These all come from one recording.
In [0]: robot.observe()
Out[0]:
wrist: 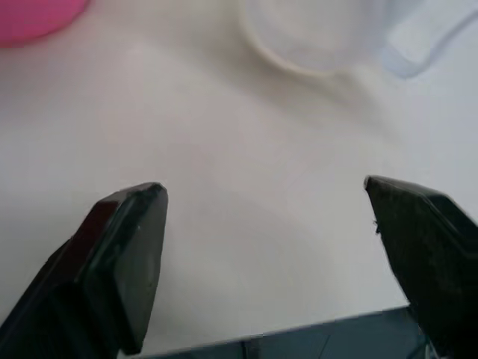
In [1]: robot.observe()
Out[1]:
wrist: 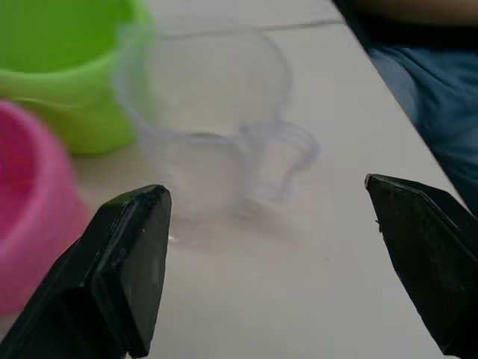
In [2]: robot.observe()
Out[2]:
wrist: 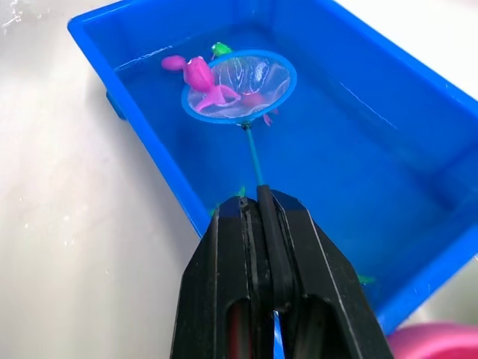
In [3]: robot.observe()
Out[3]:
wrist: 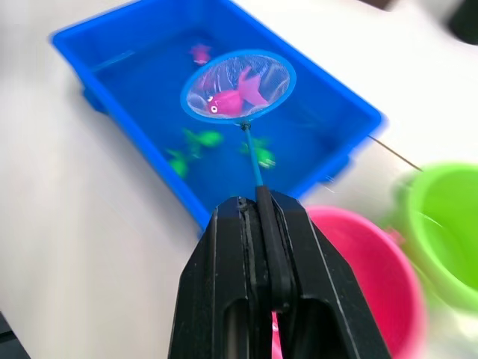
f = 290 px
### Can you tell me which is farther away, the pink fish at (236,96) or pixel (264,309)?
pink fish at (236,96)

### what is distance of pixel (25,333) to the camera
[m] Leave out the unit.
0.236

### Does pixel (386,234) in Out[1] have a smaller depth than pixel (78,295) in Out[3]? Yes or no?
yes

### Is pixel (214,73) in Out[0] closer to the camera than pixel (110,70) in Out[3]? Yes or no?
yes

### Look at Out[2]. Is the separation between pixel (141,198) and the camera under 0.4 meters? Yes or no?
yes

